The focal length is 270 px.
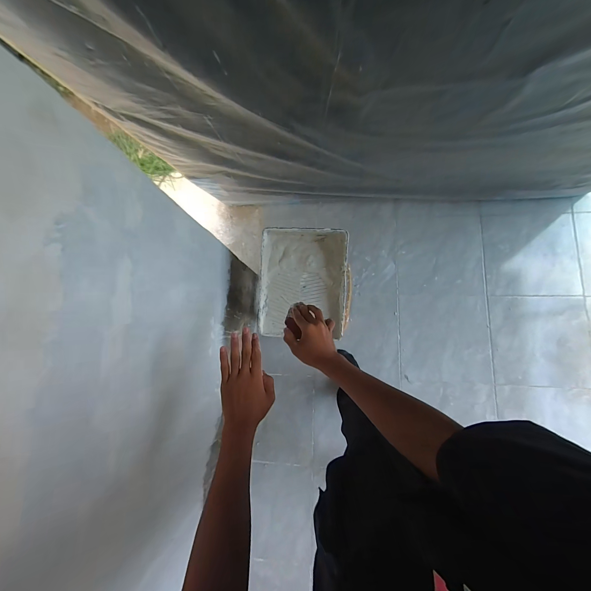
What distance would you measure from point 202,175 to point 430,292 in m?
1.114

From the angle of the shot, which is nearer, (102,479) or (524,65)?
(102,479)

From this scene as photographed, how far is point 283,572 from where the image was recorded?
114.5 cm

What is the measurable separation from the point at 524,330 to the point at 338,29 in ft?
4.525

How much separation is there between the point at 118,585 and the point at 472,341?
1351 millimetres

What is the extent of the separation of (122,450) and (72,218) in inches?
15.95

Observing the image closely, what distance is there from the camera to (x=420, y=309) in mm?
1240

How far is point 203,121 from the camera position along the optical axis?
0.682 metres

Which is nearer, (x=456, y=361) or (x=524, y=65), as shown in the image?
(x=524, y=65)

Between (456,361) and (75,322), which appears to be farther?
(456,361)

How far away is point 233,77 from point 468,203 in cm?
116.0

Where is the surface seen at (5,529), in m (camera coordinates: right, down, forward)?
(-0.332, 0.267, 0.304)

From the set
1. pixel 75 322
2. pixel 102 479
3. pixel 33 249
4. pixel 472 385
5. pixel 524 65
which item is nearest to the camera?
pixel 33 249

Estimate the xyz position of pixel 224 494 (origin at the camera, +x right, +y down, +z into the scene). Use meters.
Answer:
(-0.101, 0.286, 0.381)

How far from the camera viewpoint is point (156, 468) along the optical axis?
589 mm

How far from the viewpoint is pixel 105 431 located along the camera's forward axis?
443 millimetres

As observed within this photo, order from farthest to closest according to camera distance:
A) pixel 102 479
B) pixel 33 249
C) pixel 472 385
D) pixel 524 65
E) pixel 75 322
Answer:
pixel 472 385, pixel 524 65, pixel 102 479, pixel 75 322, pixel 33 249

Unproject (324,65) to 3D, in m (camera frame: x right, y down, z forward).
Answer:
(0.055, -0.431, 0.499)

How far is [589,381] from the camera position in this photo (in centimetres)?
114.5

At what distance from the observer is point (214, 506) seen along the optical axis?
368 millimetres

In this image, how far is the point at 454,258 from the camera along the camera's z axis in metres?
1.235

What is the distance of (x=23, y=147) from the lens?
32.0cm

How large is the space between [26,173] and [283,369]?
1095mm
